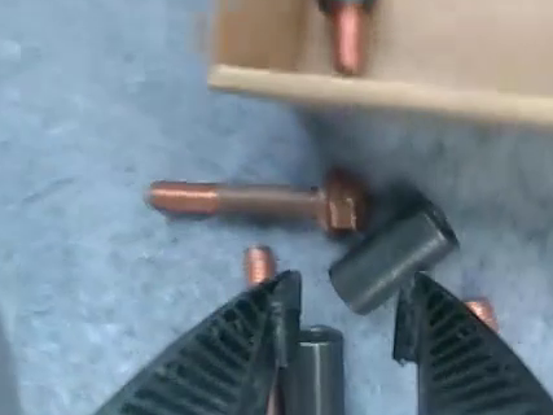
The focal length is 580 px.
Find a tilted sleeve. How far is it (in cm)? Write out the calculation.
Location: (395, 252)
Endpoints: (339, 294), (446, 217)
Size in pixels = sqrt((446 - 339)**2 + (294 - 217)**2) = 132 px
Physical size ~ 3.7 cm
Distance = focal length * physical size / size in pixels = 580 * 3.7 / 132 = 16.3 cm
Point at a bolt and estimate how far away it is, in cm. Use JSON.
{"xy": [254, 201], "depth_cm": 17.9}
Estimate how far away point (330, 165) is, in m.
0.180
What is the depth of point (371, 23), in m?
0.173
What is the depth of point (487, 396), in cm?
8.9
